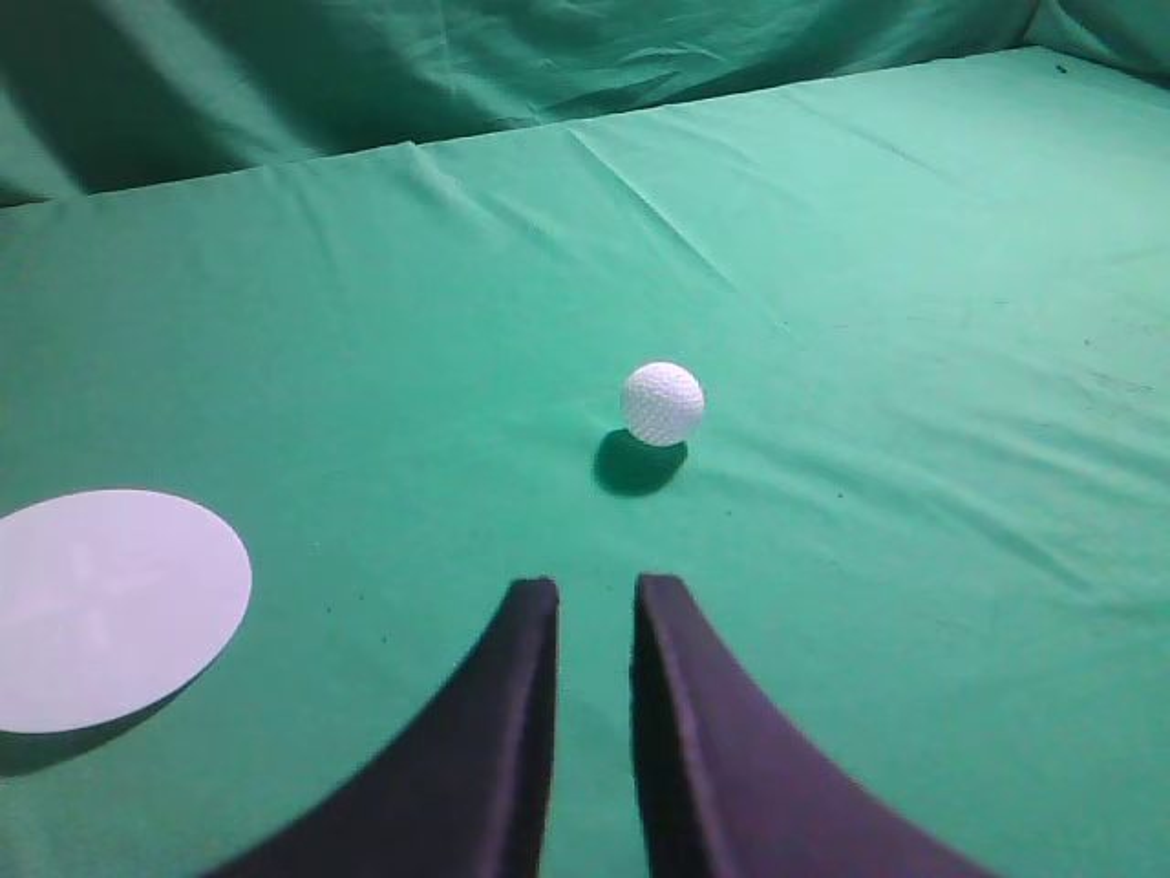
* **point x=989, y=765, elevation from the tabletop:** 0.0 centimeters.
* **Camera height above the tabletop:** 28.7 centimeters.
